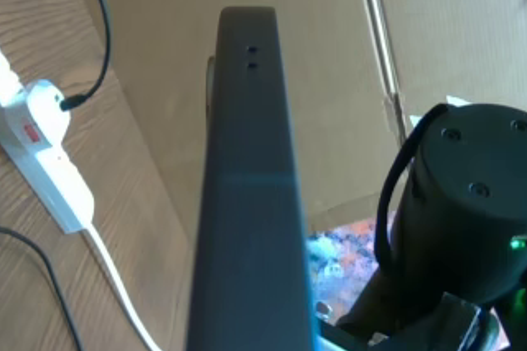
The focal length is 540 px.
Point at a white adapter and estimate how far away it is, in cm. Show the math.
Pixel: (27, 121)
Opposite edges: (3, 146), (58, 106)
Span in pixels = sqrt((58 - 3)^2 + (146 - 106)^2) = 68 px
Physical span ≈ 6.1 cm
Distance from the camera = focal length * physical span / span in pixels = 540 * 6.1 / 68 = 48.4 cm
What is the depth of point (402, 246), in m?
0.219
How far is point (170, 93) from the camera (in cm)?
92.4
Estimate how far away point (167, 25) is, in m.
0.871
